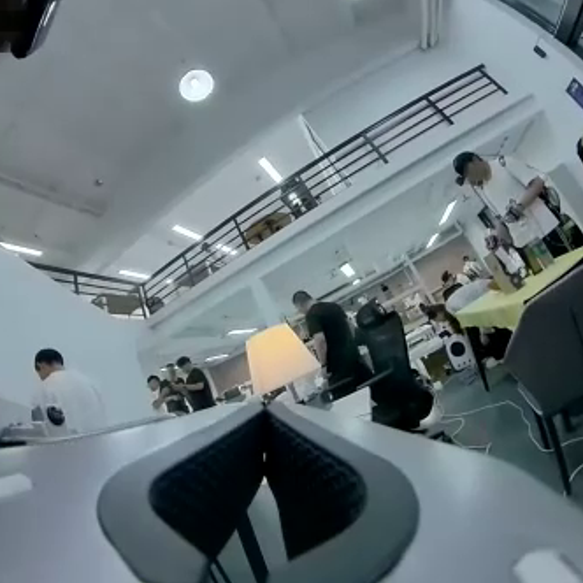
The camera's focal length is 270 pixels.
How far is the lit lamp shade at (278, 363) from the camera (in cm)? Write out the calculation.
Physical size: about 16.8 cm
Opposite edges: (261, 330), (288, 383)
Size in the image = sqrt((288 - 261)^2 + (383 - 330)^2) = 59 px
Distance from the camera = focal length * physical size / size in the image = 270 * 16.8 / 59 = 76.9 cm
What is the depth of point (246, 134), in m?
4.70
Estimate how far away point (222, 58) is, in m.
3.89
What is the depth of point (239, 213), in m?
4.54
